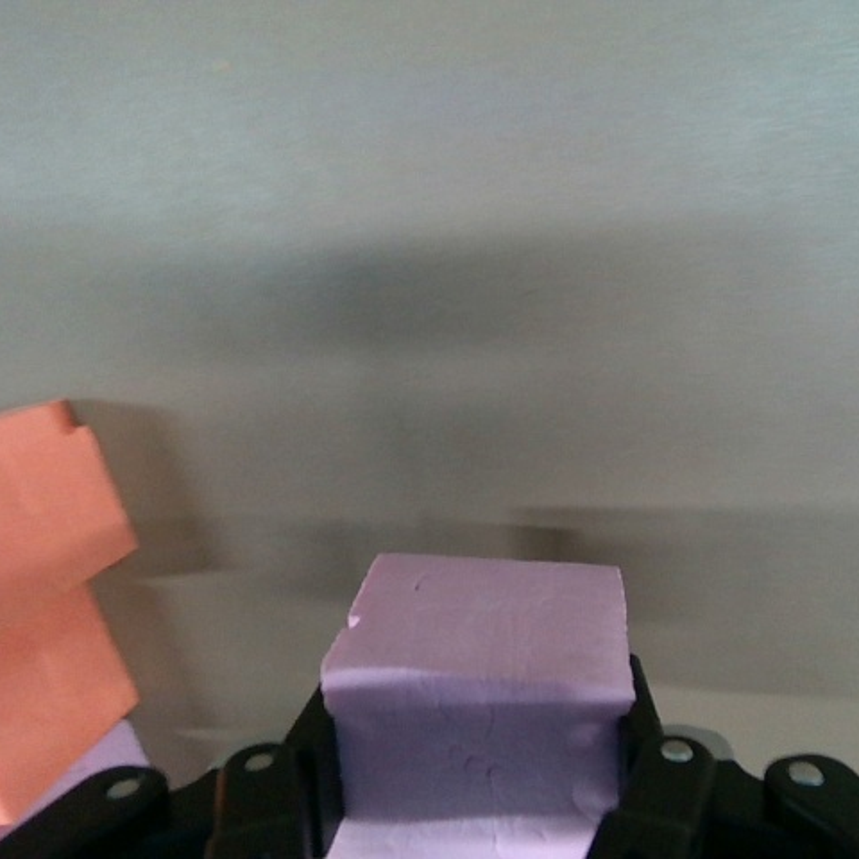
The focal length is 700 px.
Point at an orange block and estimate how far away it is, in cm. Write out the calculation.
Location: (40, 518)
Opposite edges: (10, 412), (46, 598)
Span in the image = √((46 - 10)² + (598 - 412)²) = 189 px
Real span ≈ 6.2 cm
Depth = focal length × real span / span in the image = 700 × 6.2 / 189 = 23.0 cm
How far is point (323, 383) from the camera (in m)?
0.215
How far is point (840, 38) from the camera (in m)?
0.163
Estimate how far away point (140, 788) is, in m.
0.104
